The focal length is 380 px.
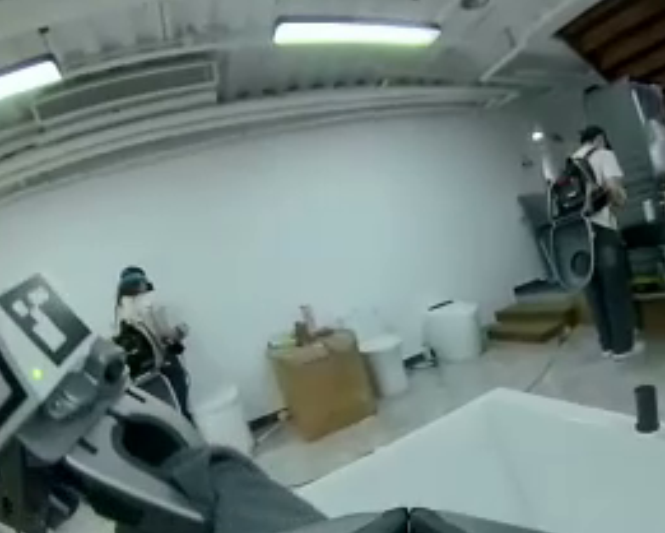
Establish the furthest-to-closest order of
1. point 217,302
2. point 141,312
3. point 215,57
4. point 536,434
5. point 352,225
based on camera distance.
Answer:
1. point 352,225
2. point 217,302
3. point 215,57
4. point 141,312
5. point 536,434

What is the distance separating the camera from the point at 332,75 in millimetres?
3618

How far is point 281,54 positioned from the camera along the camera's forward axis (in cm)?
311.2

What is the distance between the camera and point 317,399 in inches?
100.81

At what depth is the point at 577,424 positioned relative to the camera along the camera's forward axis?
2.227 feet

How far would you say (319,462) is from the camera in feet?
7.068

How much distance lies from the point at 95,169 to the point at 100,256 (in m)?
0.704

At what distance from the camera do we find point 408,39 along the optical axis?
2601 mm

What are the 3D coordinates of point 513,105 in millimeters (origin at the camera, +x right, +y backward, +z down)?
(2199, -4453, -2116)

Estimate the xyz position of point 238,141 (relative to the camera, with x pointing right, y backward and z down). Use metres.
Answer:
(-0.853, -3.491, -1.114)

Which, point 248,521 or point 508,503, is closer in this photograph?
point 248,521

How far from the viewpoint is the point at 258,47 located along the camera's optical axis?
2.920 m

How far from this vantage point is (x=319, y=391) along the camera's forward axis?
8.426ft

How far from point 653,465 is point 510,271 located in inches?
153.16

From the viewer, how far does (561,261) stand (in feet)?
7.376

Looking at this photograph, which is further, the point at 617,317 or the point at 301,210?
the point at 301,210

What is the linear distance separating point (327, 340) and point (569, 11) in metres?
3.282

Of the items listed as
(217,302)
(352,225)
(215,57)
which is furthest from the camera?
(352,225)

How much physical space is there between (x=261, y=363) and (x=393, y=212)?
74.28 inches

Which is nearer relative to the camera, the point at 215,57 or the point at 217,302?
the point at 215,57

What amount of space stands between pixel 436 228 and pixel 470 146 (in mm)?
1114

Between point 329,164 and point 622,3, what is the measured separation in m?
3.022

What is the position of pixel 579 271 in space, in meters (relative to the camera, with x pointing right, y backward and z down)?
(1.542, -2.116, -0.006)
